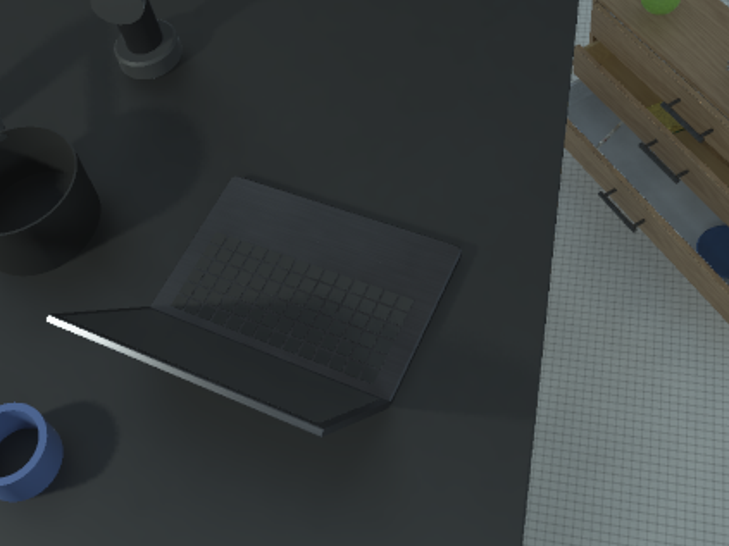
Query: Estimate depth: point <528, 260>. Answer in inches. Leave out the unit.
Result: 46.1
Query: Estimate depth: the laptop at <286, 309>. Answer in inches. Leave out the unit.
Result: 45.7
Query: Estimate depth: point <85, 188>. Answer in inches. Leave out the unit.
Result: 48.4
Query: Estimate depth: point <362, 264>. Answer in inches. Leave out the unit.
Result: 46.5
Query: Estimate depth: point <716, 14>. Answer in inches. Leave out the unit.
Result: 76.3
